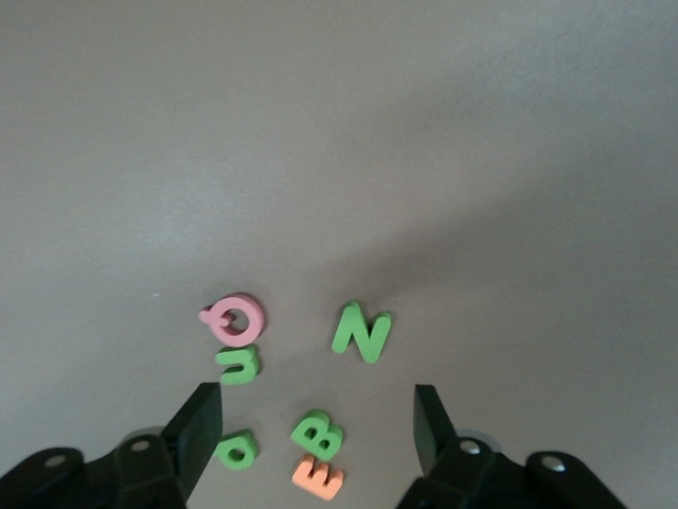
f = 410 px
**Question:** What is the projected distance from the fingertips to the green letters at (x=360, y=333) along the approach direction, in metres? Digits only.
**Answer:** 0.087

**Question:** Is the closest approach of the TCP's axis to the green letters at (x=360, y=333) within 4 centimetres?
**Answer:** yes

